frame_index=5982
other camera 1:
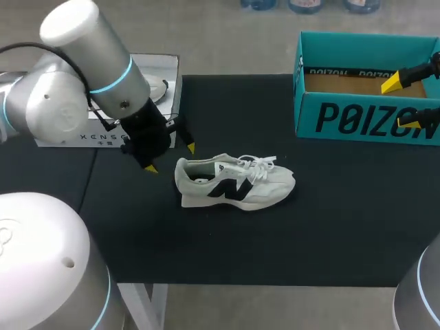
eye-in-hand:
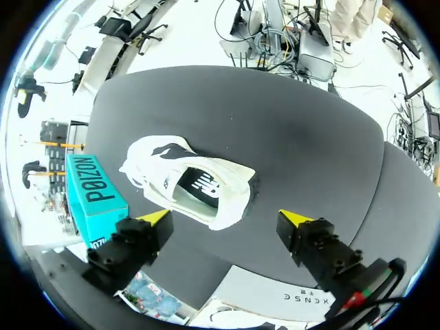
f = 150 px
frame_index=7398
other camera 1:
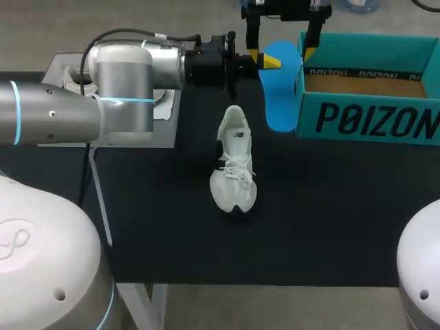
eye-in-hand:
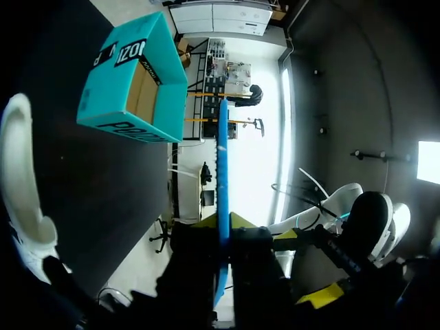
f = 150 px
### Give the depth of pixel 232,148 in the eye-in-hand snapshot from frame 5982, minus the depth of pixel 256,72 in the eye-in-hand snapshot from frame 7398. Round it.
-266 cm

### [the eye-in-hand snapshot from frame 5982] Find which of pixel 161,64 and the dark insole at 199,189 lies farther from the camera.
pixel 161,64

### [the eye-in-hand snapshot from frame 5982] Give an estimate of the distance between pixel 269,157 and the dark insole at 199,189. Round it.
13 cm

